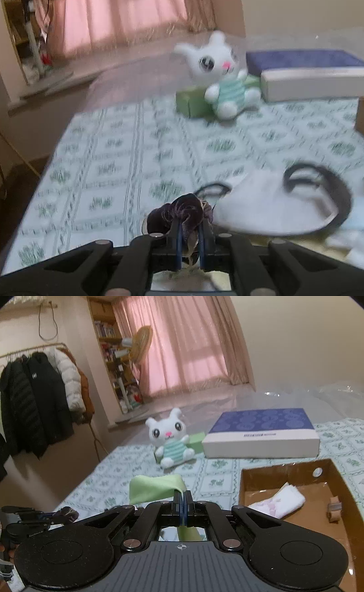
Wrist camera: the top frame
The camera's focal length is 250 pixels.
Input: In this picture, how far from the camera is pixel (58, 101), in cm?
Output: The depth is 128.4 cm.
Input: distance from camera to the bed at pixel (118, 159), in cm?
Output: About 43.7 cm from the camera.
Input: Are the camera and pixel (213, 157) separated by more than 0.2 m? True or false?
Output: True
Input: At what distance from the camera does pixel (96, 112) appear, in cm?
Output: Pixel (96, 112) sits about 63.5 cm away.
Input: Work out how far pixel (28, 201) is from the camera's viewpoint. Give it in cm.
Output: That's 120.6 cm.
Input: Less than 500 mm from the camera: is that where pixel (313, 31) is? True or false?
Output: False
